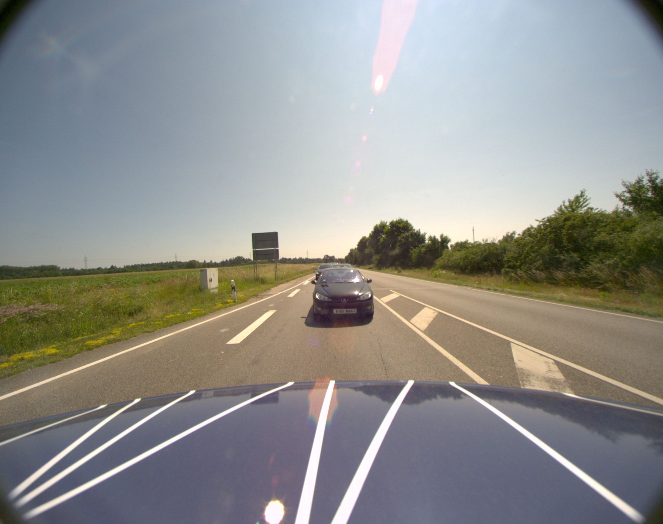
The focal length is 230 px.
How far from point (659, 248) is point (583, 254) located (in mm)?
2588

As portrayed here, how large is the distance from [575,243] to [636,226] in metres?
2.52

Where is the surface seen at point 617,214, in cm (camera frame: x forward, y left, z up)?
(1282, -1566, 277)

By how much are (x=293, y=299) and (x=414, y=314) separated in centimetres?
583

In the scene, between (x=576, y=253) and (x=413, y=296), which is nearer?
(x=413, y=296)

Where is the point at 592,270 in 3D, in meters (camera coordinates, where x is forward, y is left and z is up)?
(11.09, -12.34, -0.26)

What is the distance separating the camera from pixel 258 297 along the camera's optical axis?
39.9 ft

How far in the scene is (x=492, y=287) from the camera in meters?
13.6

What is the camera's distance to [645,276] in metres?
9.90

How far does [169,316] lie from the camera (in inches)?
335

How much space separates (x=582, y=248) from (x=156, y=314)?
68.0 feet

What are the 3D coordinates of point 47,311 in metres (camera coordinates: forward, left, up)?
(7.53, 9.24, -1.52)

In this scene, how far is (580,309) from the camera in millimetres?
7251

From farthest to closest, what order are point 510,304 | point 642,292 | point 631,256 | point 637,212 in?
point 637,212 > point 631,256 > point 642,292 > point 510,304

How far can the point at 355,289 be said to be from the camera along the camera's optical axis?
21.0 ft

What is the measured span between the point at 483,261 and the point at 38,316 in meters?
24.9

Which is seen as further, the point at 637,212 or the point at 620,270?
the point at 637,212

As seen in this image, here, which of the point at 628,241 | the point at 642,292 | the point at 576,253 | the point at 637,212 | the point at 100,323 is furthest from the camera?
the point at 637,212

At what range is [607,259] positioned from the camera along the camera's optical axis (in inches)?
441

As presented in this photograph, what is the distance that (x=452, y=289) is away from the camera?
1269 centimetres

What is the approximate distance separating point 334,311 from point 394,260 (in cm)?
4096

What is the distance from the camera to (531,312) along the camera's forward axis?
7.09 m

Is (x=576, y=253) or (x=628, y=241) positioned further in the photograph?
(x=576, y=253)
